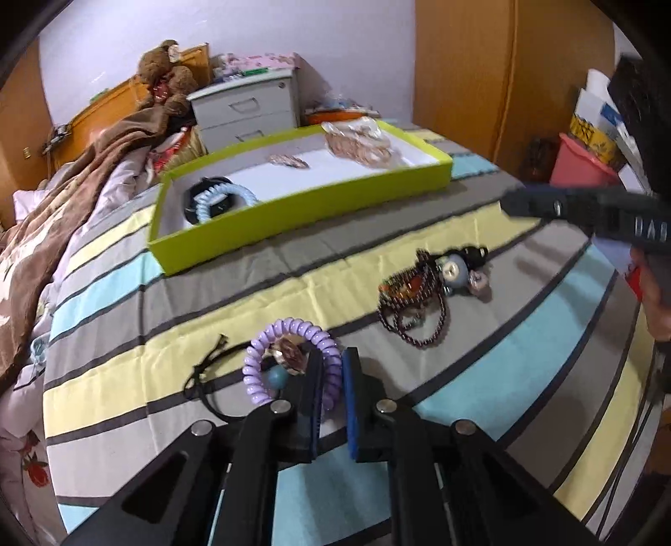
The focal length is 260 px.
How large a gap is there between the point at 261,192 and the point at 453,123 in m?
0.923

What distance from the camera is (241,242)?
184 mm

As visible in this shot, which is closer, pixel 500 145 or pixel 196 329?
pixel 196 329

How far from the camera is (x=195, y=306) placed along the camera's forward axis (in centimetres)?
15.7

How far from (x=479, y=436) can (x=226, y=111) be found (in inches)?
42.28

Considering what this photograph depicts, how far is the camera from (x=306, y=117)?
1041 millimetres

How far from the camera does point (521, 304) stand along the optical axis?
0.477ft

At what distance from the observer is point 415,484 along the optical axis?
0.045 meters

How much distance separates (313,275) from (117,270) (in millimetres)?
198

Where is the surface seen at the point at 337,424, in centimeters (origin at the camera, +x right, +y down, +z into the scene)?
(0.3, 6.5, 11.1)

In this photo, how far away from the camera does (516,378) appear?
115mm

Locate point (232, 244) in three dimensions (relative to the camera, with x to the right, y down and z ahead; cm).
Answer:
(-7.5, -3.4, 18.1)

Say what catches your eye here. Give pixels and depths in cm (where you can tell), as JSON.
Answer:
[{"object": "small brooch", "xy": [289, 161], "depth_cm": 26.7}, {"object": "lime-green tray", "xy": [293, 219], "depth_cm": 18.9}, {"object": "black cord", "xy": [206, 378]}, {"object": "light-blue coil band", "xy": [222, 201]}, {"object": "purple coil hair band", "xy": [289, 331]}]

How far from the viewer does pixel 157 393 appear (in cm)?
11.9

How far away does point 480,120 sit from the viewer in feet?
1.933

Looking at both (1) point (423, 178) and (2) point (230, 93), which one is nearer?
(1) point (423, 178)

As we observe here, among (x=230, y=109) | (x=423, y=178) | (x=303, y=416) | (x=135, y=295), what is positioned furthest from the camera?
(x=230, y=109)

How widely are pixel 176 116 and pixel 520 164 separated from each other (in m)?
1.297
